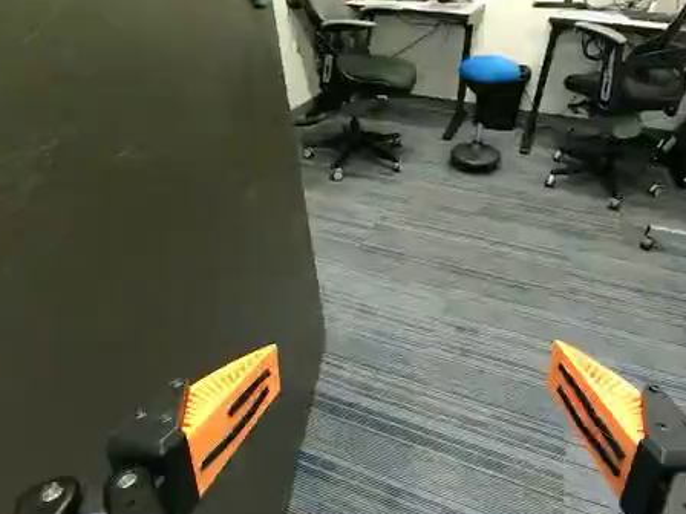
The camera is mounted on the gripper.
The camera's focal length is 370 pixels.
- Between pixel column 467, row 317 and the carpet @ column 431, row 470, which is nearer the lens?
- The carpet @ column 431, row 470.
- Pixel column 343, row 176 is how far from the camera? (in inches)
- 85.9 in.
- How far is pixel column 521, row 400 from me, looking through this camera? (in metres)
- 1.021 m.
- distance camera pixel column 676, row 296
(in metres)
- 1.254 m.
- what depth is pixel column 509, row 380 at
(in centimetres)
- 107.6 cm.
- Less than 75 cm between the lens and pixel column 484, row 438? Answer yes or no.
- No.
